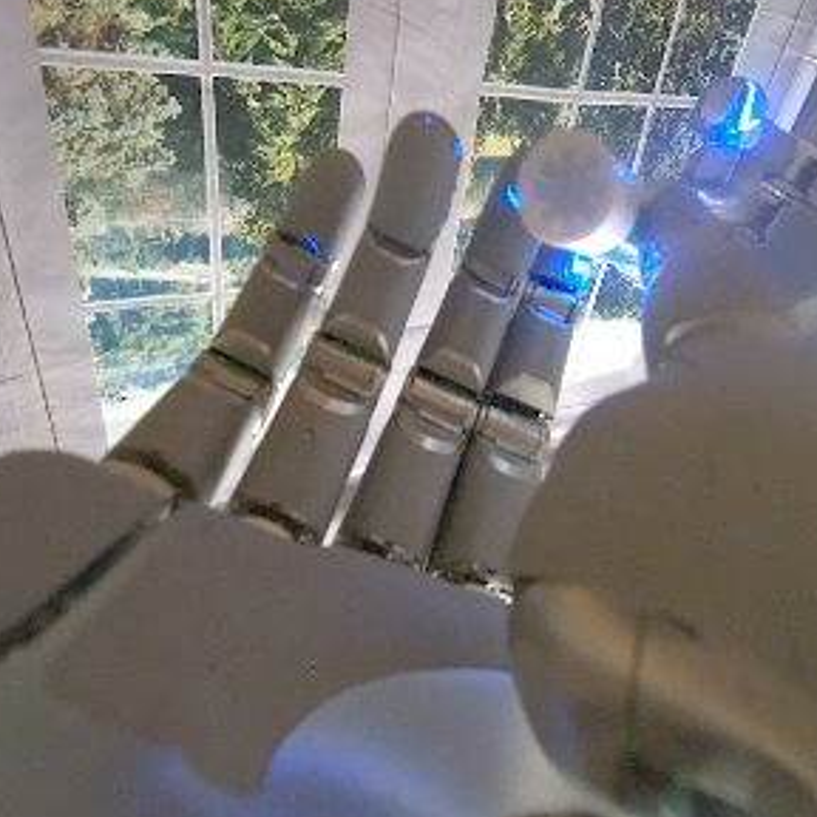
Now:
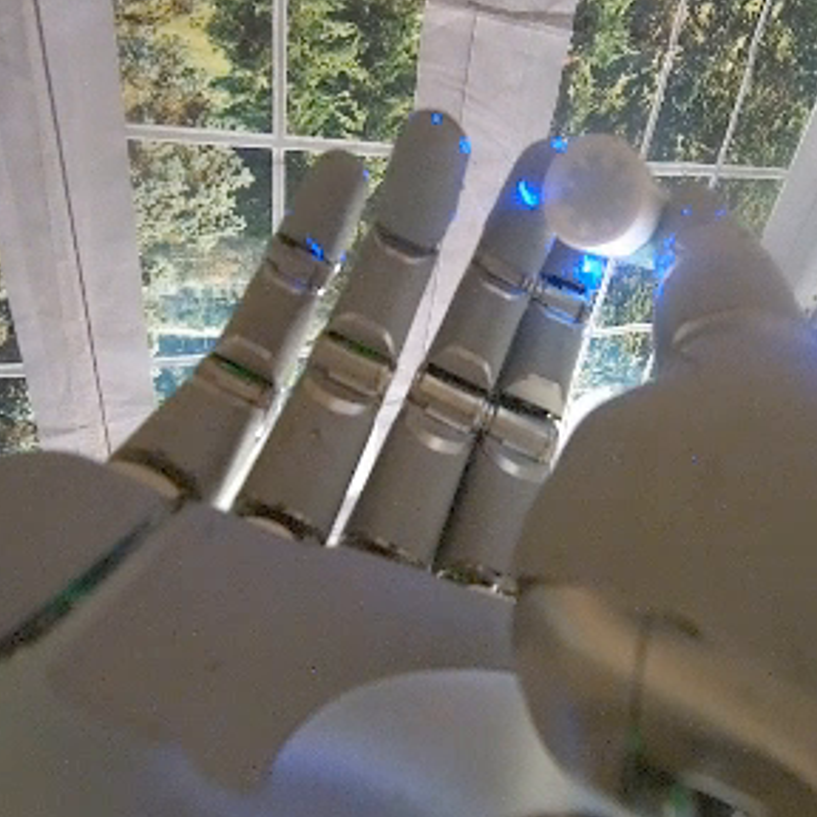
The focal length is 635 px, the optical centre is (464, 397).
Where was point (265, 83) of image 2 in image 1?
[187, 4]
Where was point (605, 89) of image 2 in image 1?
[542, 14]
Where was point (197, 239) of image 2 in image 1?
[124, 175]
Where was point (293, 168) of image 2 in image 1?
[223, 98]
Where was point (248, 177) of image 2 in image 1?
[175, 107]
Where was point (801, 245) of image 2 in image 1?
hidden
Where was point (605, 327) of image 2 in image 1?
hidden
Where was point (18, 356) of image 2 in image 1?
out of view
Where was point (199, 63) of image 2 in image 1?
out of view
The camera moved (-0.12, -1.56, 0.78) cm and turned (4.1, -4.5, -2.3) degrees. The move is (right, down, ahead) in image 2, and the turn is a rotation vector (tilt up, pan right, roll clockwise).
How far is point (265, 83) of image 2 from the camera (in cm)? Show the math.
Match in image 1: (187, 4)
Lens distortion: small, but non-square pixels can throw off triangulation
Estimated depth: about 50.5 cm
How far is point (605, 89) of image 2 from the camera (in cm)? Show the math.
Match in image 1: (542, 14)
Lens distortion: small, but non-square pixels can throw off triangulation
Estimated depth: about 63.4 cm
